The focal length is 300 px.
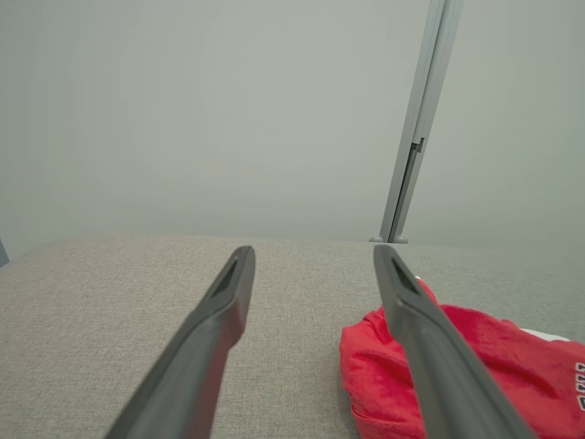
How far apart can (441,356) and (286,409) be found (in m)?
0.19

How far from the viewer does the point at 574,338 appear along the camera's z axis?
0.27m

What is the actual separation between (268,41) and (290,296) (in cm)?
50.5

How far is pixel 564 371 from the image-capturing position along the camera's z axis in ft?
0.55

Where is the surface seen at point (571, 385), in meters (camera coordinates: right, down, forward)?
(0.178, 0.106, 0.163)

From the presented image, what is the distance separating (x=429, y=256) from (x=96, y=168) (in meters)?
0.70

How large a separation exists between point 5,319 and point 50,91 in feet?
1.71

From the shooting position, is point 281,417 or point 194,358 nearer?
point 194,358

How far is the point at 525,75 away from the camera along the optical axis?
0.61 meters

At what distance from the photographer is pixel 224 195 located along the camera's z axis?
2.351ft

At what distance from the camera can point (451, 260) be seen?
428 millimetres

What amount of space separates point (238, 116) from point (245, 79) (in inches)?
2.86

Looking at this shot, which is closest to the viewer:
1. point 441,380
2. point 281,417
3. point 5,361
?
point 441,380

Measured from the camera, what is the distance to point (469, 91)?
2.080 ft

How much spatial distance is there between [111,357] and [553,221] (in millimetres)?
1019

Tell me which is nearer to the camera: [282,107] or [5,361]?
[5,361]

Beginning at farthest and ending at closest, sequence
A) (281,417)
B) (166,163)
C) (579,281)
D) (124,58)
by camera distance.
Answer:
1. (166,163)
2. (124,58)
3. (579,281)
4. (281,417)

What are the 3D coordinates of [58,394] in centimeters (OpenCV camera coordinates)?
(-17.0, 12.7, 21.8)

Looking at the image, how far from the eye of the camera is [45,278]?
1.158 ft

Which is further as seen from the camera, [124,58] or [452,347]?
[124,58]

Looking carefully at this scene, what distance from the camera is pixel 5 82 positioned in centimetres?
61.4

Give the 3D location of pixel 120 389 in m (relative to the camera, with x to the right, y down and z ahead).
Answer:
(-0.126, 0.126, 0.222)

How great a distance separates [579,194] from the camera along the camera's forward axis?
72.2 cm
